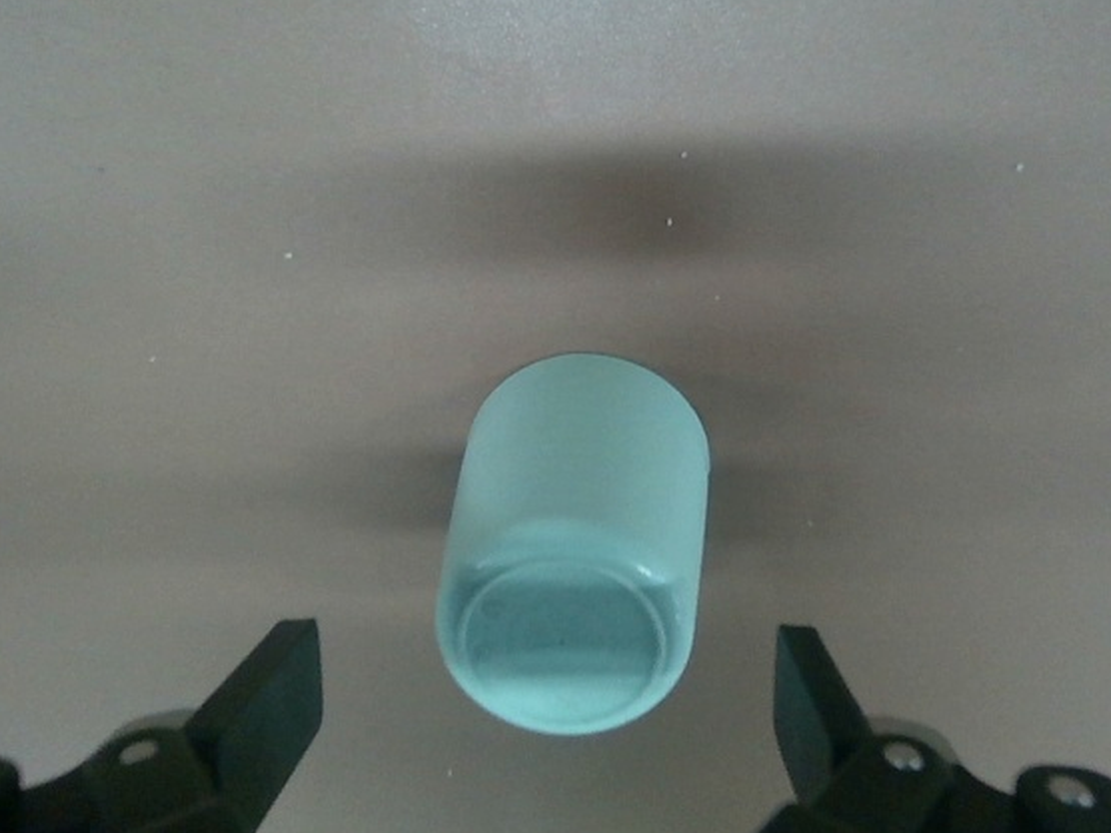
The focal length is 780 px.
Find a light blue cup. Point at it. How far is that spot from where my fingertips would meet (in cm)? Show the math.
Where the fingertips would meet: pixel (555, 644), depth: about 16.4 cm
Light blue cup: pixel (568, 594), depth: about 15.8 cm
Forward = object depth - fingertip depth = 15.8 - 16.4 = -0.6 cm
Right of the fingertips: about 0.3 cm
Down from the fingertips: about -1.2 cm
Distance = sqrt(forward^2 + right^2 + down^2) = sqrt((-0.6)^2 + 0.3^2 + (-1.2)^2) = 1.4 cm
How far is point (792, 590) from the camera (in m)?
0.252
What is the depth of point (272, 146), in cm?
21.3
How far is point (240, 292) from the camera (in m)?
0.228
